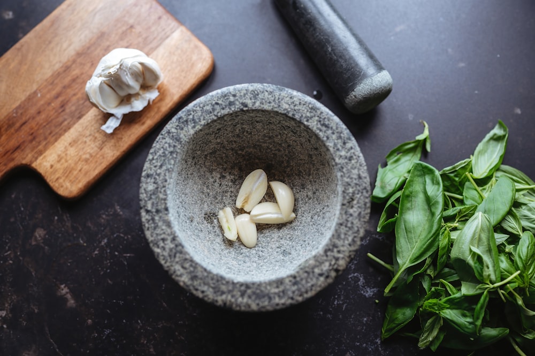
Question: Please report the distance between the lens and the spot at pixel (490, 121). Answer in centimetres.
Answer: 45.0

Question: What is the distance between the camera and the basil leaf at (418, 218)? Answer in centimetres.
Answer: 39.4

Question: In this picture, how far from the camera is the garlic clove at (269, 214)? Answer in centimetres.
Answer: 38.9

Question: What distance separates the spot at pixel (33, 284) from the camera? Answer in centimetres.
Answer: 43.5

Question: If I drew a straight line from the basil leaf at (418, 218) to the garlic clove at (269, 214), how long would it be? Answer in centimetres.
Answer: 10.5

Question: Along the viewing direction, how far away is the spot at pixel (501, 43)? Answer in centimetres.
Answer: 46.0

